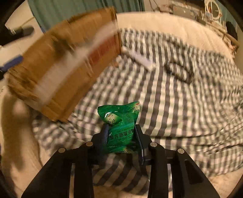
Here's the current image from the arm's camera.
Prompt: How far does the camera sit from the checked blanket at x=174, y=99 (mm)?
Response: I'd say 155 mm.

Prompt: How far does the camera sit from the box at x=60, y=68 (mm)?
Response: I'd say 107 mm.

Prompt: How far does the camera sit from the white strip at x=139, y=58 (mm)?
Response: I'd say 213 mm.

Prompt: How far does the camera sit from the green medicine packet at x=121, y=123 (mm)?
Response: I'd say 108 mm.

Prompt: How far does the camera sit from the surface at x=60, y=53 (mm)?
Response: I'd say 93 mm.

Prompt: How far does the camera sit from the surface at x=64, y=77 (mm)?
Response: I'd say 121 mm.

